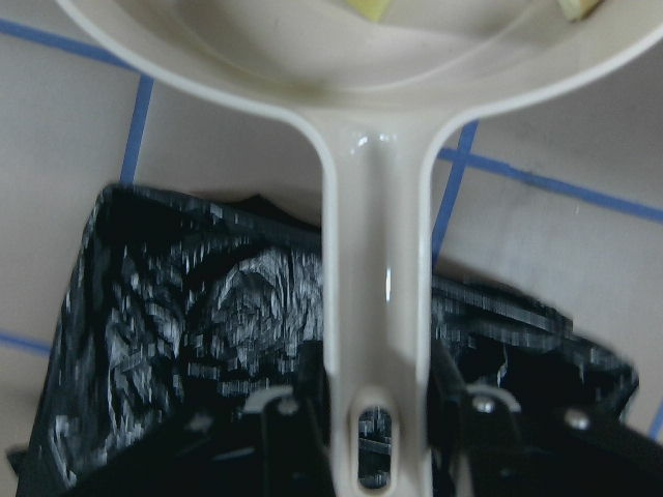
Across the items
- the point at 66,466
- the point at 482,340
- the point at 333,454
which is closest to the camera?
the point at 333,454

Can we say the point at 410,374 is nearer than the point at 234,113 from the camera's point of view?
Yes

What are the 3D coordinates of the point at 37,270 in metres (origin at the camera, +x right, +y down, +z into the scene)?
(-0.233, 0.018, 0.373)

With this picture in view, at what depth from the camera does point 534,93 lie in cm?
15.9

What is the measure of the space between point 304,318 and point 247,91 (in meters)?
0.201

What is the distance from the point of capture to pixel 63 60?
347mm

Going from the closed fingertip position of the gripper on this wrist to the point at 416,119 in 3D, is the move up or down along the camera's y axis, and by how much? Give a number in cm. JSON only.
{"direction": "up", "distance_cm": 7.8}

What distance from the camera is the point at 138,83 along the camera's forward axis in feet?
1.150

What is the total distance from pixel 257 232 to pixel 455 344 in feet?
0.467

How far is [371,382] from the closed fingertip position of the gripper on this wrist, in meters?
0.011

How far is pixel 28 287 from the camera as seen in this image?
0.375 meters

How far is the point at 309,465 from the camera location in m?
0.081

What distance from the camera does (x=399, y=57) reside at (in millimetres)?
190

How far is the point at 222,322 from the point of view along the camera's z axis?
335 mm

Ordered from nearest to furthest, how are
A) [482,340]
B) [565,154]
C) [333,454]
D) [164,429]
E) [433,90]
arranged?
[164,429], [333,454], [433,90], [482,340], [565,154]

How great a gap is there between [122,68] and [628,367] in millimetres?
383

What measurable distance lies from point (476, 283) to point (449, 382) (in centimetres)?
26.9

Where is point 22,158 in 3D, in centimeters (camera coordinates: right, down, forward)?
(-23.6, -6.6, 35.8)

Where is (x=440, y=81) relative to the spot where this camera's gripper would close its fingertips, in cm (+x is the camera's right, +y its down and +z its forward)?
(2.8, -10.4, 3.1)

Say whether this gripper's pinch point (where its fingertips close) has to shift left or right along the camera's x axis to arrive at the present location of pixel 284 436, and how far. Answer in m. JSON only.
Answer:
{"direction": "left", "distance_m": 0.022}

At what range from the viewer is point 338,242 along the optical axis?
146 mm

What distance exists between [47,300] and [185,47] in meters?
0.288

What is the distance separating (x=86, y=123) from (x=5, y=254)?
12.0cm

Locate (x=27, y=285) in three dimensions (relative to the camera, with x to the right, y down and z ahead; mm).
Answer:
(-242, 29, 374)

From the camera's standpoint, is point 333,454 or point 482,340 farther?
point 482,340

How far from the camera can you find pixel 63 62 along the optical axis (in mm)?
347
